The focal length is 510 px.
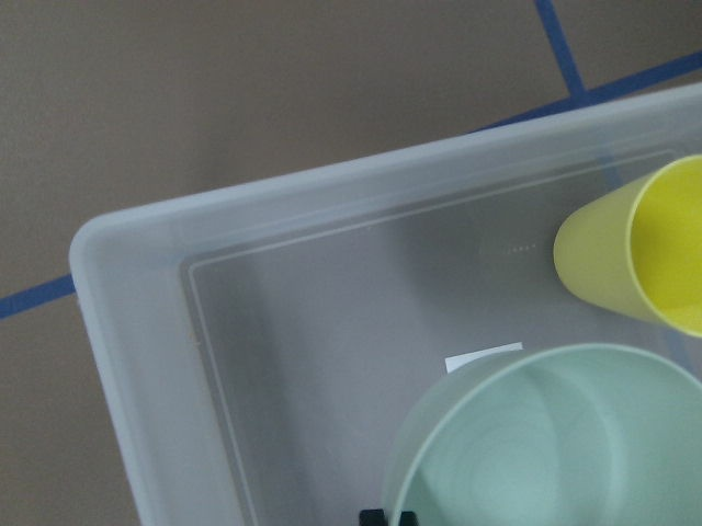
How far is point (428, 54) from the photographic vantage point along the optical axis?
288mm

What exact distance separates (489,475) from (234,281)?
156 mm

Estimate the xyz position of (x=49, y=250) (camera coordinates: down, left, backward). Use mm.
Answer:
(-8, 156, -264)

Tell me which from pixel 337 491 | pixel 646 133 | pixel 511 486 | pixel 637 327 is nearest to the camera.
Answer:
pixel 511 486

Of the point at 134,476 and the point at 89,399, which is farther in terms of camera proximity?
the point at 89,399

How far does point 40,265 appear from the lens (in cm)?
26.3

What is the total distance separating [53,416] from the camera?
10.29 inches

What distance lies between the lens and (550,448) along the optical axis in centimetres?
21.3

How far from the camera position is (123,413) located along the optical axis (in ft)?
0.555

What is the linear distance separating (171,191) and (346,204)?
9.8 cm

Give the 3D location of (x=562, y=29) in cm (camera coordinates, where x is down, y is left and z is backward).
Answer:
(-13.8, -12.3, -29.6)

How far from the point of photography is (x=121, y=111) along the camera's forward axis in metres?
0.269

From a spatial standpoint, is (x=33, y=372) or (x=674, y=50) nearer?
(x=33, y=372)

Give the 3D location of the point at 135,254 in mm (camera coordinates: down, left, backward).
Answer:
(-5, 93, -220)

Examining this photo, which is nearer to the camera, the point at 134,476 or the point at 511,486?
the point at 134,476

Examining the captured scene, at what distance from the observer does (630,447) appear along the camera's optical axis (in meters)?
0.205

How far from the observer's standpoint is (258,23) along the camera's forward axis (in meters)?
0.278

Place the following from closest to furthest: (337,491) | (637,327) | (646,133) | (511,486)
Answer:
(511,486) < (646,133) < (337,491) < (637,327)

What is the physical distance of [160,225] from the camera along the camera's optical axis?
0.608ft

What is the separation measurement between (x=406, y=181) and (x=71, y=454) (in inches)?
8.60

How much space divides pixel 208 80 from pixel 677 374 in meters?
0.255

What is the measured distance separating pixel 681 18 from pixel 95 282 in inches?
13.80

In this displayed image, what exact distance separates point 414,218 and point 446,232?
20 mm
